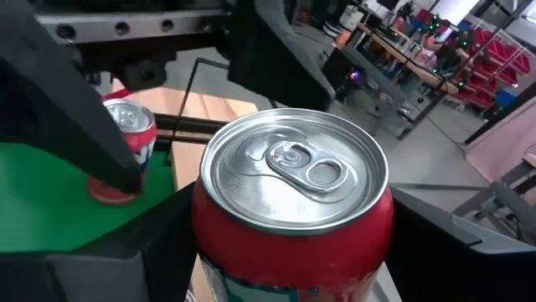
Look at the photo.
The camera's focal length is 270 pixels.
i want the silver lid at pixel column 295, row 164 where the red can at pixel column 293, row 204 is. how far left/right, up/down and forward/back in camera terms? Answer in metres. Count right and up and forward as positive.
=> -0.001, -0.010, -0.010
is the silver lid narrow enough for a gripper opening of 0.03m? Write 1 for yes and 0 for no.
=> 0
